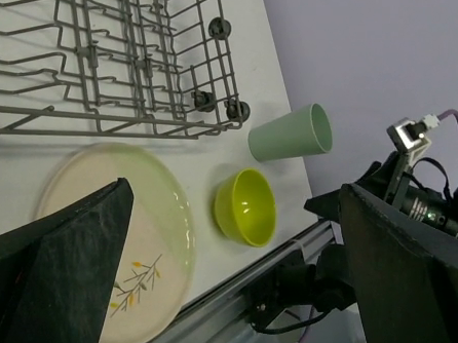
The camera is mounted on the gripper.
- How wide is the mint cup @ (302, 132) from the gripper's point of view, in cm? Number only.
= 7.0
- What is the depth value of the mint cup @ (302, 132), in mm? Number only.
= 643
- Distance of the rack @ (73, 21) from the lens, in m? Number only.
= 0.442
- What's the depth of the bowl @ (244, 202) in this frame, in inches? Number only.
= 24.1
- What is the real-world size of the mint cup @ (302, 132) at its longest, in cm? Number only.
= 14.6
